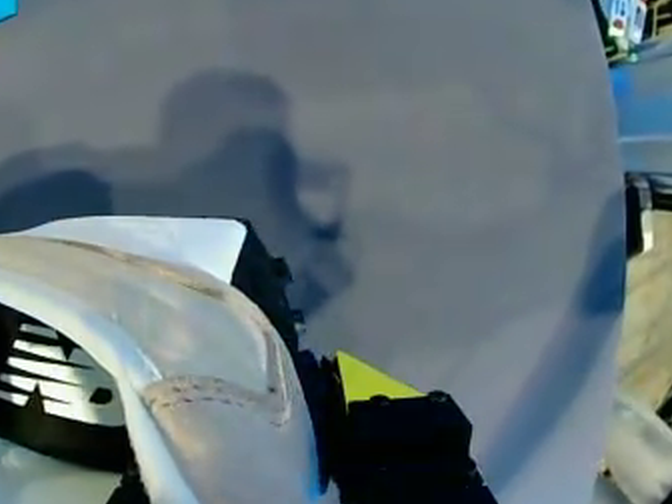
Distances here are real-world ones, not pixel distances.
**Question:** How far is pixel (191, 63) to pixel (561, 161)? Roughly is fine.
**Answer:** 39 centimeters

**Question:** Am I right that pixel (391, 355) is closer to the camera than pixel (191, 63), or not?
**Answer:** No

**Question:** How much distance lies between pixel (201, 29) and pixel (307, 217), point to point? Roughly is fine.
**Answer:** 19 centimeters

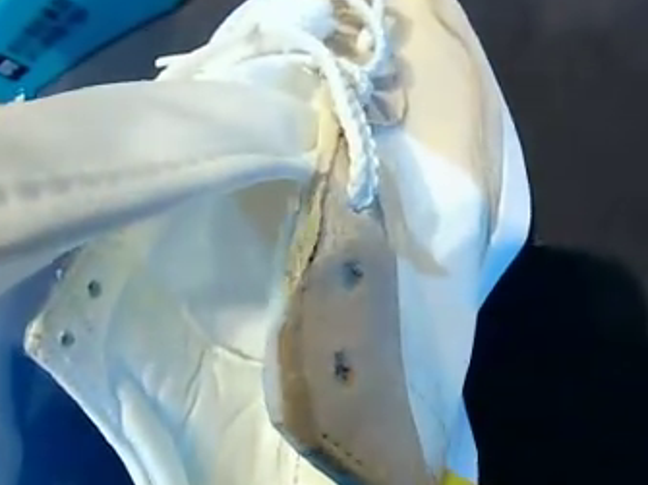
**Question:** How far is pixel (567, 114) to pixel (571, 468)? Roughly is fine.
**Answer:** 16 centimeters

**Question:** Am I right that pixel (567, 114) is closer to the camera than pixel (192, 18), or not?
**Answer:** Yes

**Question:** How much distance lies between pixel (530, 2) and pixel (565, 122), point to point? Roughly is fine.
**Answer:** 8 centimeters

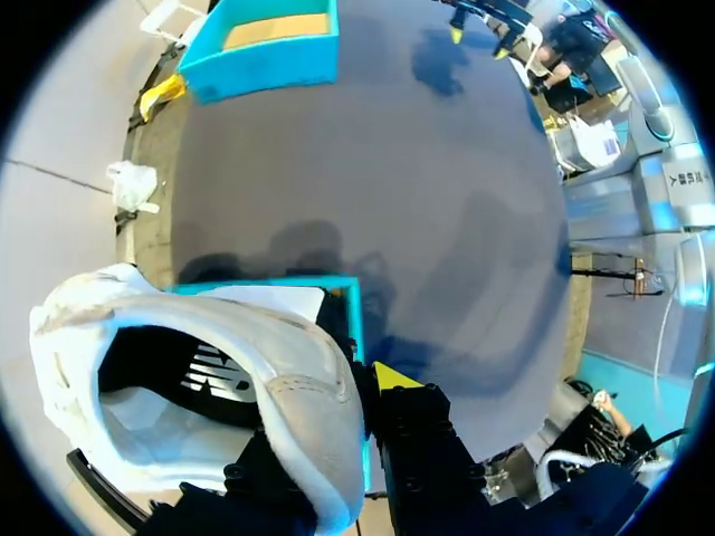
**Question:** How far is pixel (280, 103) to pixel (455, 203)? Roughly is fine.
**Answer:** 41 centimeters

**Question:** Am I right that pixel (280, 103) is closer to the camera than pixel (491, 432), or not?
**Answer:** Yes

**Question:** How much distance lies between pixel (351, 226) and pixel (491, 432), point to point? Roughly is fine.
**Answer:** 65 centimeters

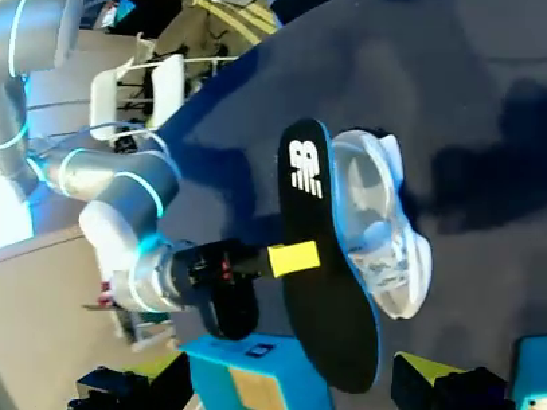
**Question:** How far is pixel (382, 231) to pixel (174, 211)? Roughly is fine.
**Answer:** 68 centimeters

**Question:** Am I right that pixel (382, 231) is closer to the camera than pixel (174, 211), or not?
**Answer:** Yes

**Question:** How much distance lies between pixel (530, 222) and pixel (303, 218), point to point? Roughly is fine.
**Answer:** 33 centimeters

